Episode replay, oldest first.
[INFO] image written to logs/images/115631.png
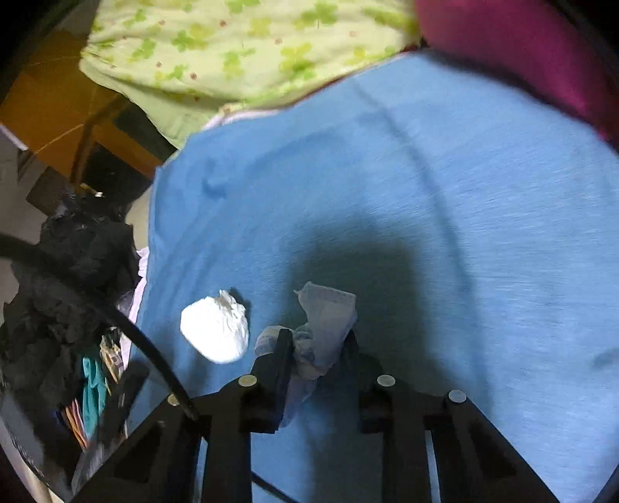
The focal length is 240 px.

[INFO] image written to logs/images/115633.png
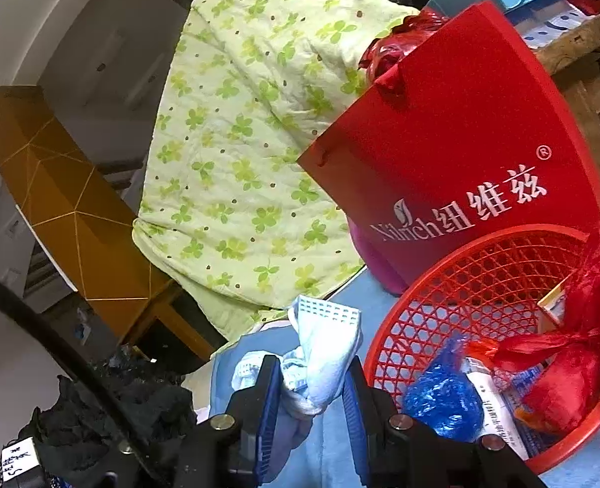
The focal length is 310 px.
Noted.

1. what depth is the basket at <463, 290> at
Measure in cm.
29.5
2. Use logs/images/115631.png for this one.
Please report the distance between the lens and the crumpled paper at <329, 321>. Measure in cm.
11.0
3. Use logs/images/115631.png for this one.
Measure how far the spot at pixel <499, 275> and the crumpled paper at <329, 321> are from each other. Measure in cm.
9.3
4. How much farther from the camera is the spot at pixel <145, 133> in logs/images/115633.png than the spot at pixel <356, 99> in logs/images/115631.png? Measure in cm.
328.0
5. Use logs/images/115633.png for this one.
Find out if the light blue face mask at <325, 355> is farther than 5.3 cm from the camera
Yes.
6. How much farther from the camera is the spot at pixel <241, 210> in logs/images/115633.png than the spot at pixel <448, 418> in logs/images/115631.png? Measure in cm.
119.3
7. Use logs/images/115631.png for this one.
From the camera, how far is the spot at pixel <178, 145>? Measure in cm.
70.9
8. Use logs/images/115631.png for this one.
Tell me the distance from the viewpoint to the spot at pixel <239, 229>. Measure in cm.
25.5
